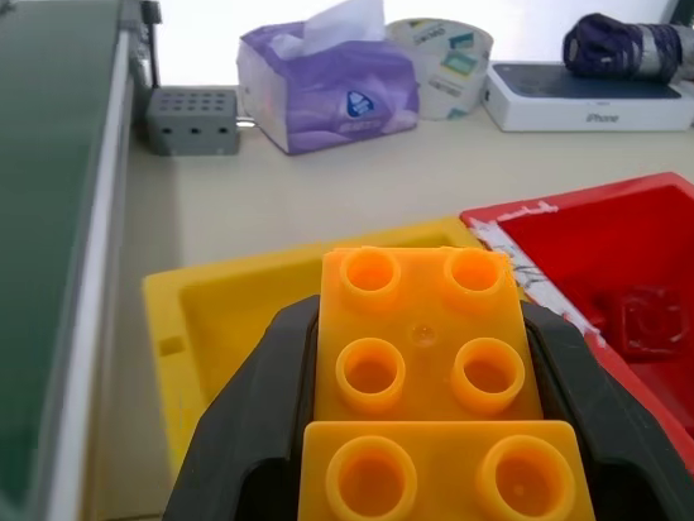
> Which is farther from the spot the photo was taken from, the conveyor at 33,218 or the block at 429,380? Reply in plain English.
The conveyor is further away.
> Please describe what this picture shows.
A black gripper holds orange studded toy bricks above a pale surface with yellow and red bins, while a purple tissue pack, a roll of tape and a white box stand in the background and a green belt-like surface runs along the left.
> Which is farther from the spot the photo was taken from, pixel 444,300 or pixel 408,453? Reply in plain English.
The more distant is pixel 444,300.
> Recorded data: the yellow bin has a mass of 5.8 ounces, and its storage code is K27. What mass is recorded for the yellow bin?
5.8 ounces
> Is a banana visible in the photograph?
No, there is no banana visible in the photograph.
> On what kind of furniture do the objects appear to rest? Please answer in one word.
Table
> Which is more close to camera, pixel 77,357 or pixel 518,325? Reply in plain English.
pixel 518,325
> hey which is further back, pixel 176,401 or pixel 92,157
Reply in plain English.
Pixel 92,157, by depth.
